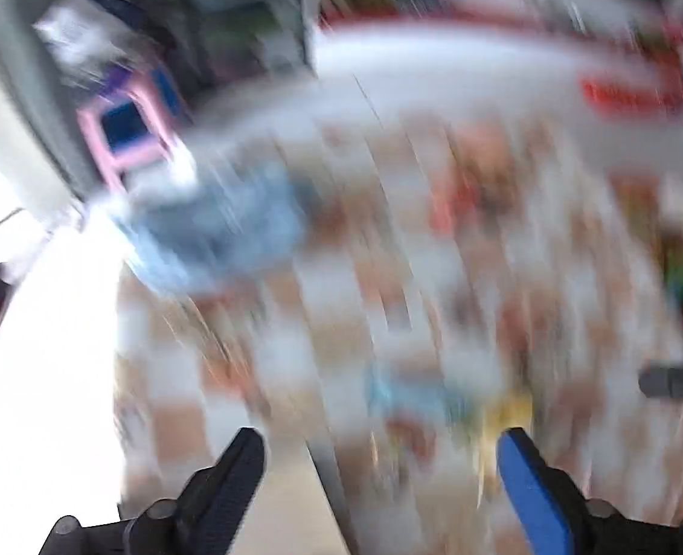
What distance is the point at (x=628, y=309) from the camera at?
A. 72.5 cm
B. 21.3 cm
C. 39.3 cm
C. 39.3 cm
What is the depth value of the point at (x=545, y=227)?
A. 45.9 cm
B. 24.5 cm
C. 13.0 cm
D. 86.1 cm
A. 45.9 cm
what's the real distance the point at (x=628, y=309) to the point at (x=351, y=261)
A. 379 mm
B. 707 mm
A. 379 mm
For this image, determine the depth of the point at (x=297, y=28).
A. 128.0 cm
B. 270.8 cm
A. 128.0 cm
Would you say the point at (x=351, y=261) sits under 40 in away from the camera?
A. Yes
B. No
A. Yes
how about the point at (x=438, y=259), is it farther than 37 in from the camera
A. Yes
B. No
B. No
